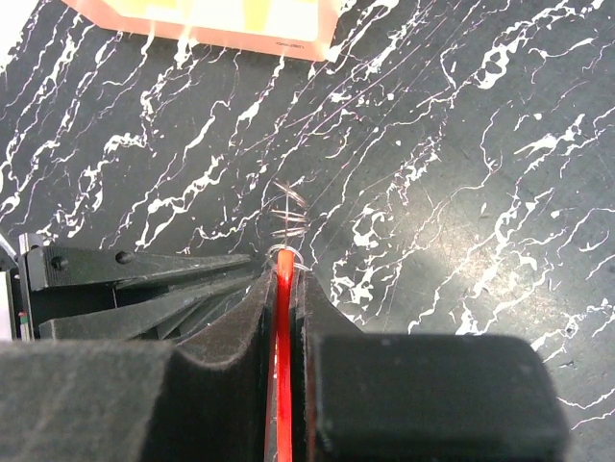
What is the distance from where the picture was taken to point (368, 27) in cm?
39.4

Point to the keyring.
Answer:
(282, 346)

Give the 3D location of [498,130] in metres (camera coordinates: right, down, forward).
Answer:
(0.178, -0.098, 0.352)

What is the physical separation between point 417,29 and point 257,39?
16.6cm

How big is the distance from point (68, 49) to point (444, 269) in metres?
0.562

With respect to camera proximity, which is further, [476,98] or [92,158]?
[92,158]

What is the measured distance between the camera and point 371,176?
0.384 meters

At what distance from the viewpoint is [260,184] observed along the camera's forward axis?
16.50 inches

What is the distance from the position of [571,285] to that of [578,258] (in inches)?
0.96

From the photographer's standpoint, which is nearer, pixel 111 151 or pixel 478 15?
pixel 478 15

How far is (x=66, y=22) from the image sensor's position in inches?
20.35

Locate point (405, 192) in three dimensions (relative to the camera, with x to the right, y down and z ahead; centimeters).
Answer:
(9.7, -4.1, 37.4)

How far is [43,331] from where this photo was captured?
0.195m

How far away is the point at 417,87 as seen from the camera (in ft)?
1.233

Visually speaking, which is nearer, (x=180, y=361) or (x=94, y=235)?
(x=180, y=361)

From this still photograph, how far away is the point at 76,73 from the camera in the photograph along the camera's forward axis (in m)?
0.507

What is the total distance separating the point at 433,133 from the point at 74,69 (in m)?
0.479

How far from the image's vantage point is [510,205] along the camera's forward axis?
13.61 inches
